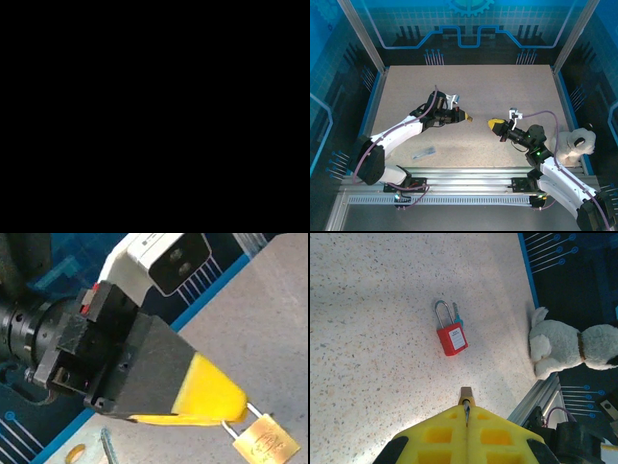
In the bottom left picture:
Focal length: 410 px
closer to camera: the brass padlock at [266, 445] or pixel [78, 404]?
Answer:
the brass padlock at [266, 445]
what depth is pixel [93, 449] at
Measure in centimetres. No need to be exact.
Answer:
63 cm
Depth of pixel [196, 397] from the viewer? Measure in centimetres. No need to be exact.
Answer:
21 cm
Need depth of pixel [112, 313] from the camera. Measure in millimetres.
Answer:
223 mm
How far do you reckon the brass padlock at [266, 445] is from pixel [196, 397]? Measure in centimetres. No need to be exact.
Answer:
4 cm
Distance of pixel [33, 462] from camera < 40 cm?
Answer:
no
